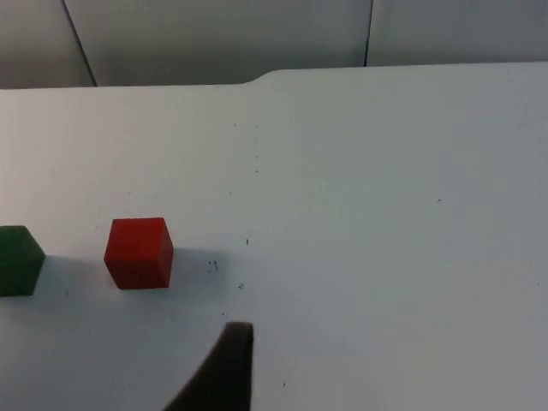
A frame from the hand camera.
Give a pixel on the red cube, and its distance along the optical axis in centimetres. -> column 139, row 252, 48 cm
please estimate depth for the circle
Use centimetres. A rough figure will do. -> not in view
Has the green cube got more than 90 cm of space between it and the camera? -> no
